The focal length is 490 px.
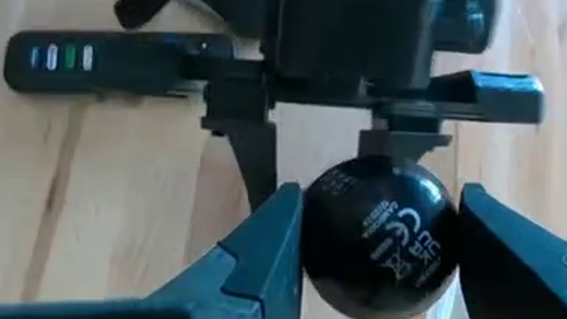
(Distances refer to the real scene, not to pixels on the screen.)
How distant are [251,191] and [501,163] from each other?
0.738ft

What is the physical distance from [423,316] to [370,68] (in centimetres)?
22.5

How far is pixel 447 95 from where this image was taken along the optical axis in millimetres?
199

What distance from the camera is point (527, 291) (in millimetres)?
67

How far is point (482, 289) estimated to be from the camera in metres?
0.083

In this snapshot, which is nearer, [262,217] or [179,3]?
[262,217]

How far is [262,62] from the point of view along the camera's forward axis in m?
0.198

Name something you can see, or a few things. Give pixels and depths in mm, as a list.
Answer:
- round end cap [373, 236]: 92 mm

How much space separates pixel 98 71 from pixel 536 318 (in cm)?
30.7

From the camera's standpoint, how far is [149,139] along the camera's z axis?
13.18 inches

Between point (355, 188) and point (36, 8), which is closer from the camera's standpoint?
point (355, 188)

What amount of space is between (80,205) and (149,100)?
0.262ft

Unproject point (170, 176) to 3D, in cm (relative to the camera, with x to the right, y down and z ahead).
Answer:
(-7.2, 1.1, 33.0)

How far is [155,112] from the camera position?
1.113 feet

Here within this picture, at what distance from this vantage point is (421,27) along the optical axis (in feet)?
0.485

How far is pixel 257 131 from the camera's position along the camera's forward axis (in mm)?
201

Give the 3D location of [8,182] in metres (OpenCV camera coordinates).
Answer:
(-0.170, 0.014, 0.324)

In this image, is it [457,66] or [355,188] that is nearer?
[355,188]
